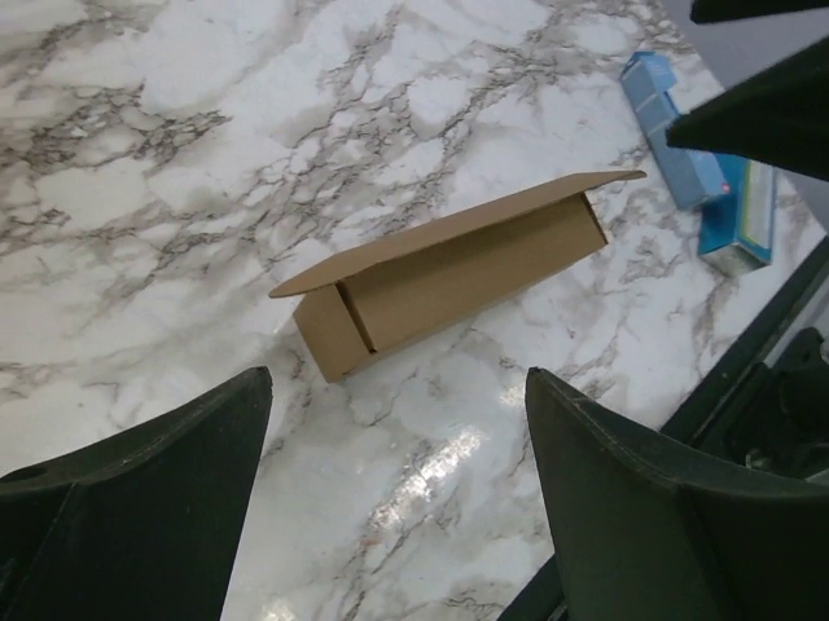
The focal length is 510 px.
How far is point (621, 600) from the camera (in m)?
0.082
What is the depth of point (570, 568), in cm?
11.0
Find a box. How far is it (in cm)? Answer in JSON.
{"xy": [692, 174], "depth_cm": 48.7}
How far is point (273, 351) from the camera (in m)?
0.316
